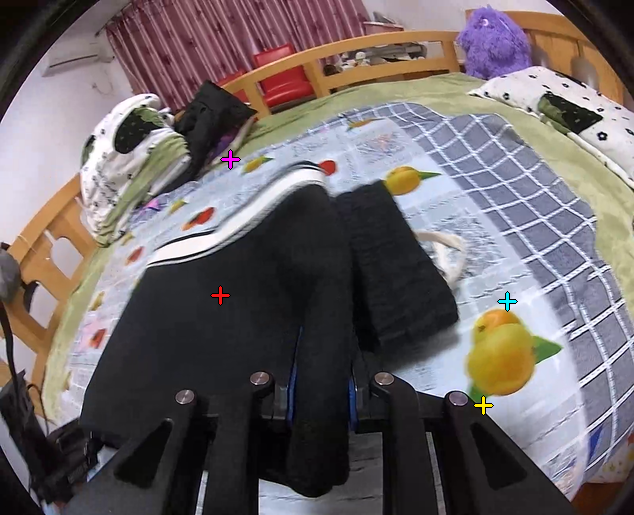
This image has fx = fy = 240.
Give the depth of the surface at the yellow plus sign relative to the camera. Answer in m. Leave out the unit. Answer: 0.107
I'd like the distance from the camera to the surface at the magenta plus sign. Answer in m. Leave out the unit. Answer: 0.691
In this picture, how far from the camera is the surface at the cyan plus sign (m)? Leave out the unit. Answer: 0.143
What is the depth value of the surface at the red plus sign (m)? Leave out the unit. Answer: 0.185
